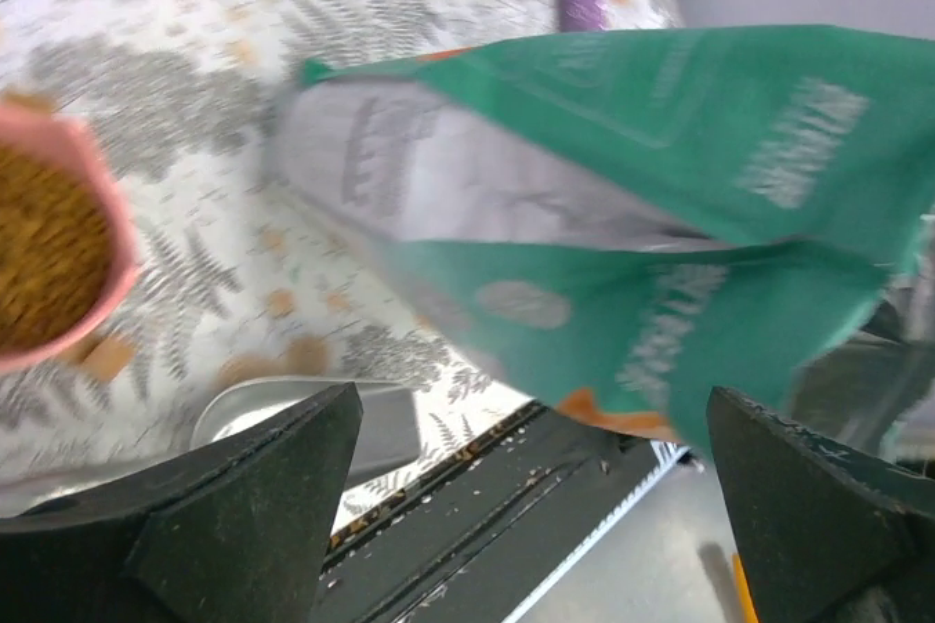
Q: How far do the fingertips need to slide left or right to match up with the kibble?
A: About 24.2 cm left, I think.
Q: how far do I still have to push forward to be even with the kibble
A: Something like 13.2 cm.
